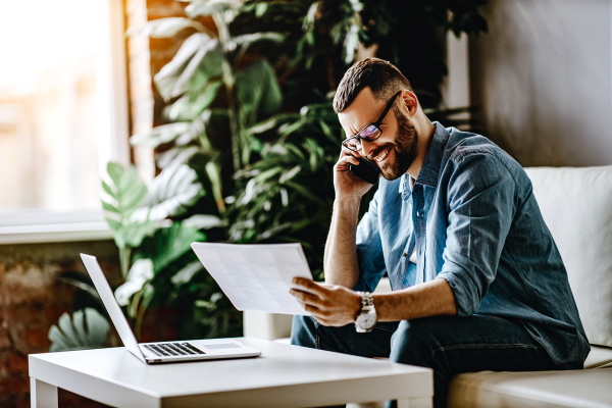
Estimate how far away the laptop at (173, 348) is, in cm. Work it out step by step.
Edge pixels: (80, 254), (259, 356)
Actual size: about 40.0 cm
Apparent size = sqrt((259 - 80)^2 + (356 - 254)^2) = 206 px
Focal length: about 1300 px
Distance = focal length * actual size / apparent size = 1300 * 40.0 / 206 = 252.4 cm
